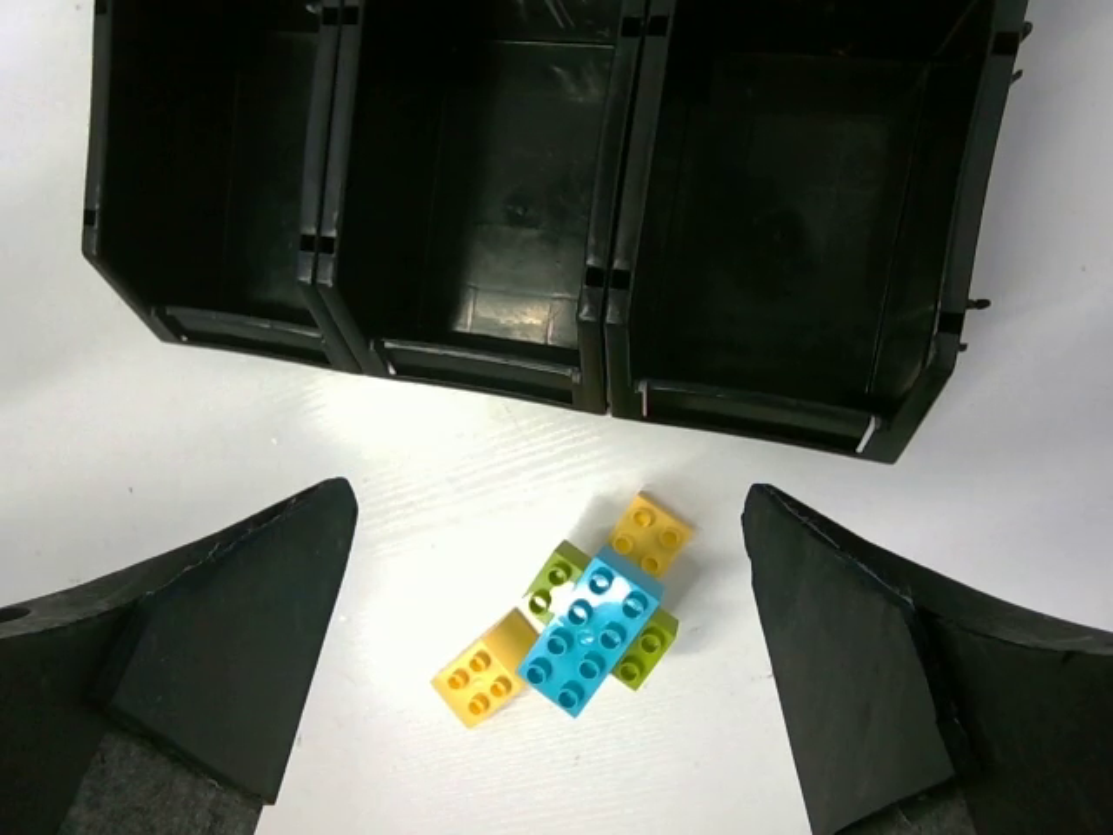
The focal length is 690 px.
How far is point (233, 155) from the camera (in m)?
0.365
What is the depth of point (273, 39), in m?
0.355
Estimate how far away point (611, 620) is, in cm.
27.5
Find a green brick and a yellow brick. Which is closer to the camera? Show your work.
Green brick: pixel (663, 627), depth ≈ 29.2 cm
Yellow brick: pixel (480, 679), depth ≈ 34.2 cm
Depths: 29.2 < 34.2
Closer to the camera: green brick
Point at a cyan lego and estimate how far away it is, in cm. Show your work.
Location: (588, 635)
Edge pixels: (544, 695), (637, 567)
Apparent size = √((637 − 544)² + (695 − 567)²) = 158 px
Actual size ≈ 6.6 cm
Distance from the camera = focal length × actual size ÷ apparent size = 690 × 6.6 ÷ 158 = 28.8 cm
